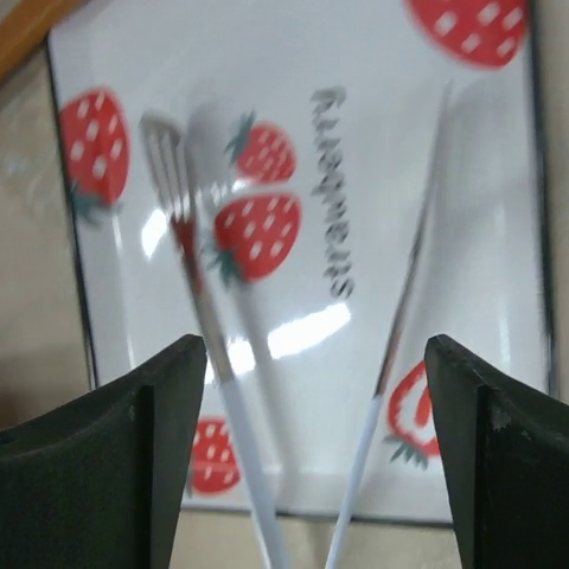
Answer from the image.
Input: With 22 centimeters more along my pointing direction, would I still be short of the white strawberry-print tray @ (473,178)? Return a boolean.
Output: False
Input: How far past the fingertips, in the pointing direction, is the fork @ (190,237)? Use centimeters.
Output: 13.1 centimeters.
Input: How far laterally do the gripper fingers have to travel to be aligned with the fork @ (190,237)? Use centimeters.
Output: 7.5 centimeters left.
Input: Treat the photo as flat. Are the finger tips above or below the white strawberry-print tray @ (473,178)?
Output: Below.
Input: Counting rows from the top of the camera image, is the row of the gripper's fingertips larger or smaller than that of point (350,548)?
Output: Smaller.
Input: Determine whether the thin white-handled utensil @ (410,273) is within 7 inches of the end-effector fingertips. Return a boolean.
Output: True
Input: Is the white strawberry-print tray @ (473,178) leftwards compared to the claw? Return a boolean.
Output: False
